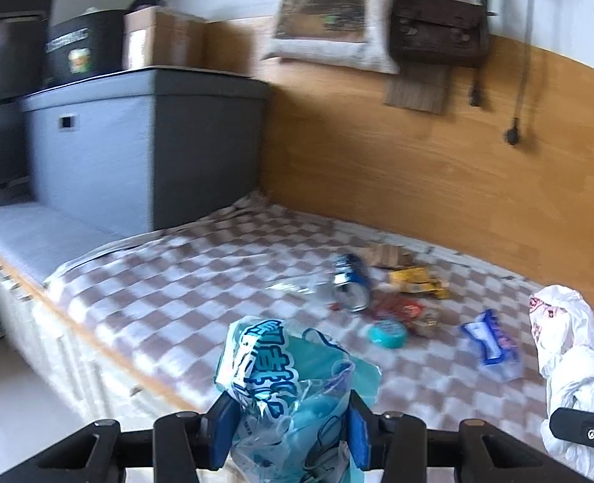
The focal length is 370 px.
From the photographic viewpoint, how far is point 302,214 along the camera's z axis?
0.935 metres

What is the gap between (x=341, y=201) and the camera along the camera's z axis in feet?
2.916

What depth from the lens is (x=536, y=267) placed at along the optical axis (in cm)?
68.6

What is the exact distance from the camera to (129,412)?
565 millimetres

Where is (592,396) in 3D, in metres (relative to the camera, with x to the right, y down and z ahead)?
(0.179, 0.081, 0.155)

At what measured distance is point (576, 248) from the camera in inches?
24.70

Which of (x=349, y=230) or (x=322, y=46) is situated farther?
(x=349, y=230)

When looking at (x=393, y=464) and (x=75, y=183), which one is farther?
(x=75, y=183)

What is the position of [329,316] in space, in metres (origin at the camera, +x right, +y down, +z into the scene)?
(0.047, 0.110, 0.538)

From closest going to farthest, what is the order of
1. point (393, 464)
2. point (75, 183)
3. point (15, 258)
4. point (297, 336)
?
point (393, 464) → point (297, 336) → point (15, 258) → point (75, 183)

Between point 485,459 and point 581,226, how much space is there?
2.572ft

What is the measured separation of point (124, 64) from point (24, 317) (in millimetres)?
739

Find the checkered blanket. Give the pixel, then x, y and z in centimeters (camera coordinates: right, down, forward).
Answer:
(172,293), at (-19.0, 7.5, 53.9)

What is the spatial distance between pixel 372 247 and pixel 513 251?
0.318m

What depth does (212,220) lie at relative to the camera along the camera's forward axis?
2.709ft

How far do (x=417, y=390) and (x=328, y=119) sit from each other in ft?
2.136

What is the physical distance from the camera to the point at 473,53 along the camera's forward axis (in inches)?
23.17

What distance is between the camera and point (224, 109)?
78.2 centimetres

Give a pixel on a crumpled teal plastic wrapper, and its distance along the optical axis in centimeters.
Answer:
(291, 387), 11.9 centimeters
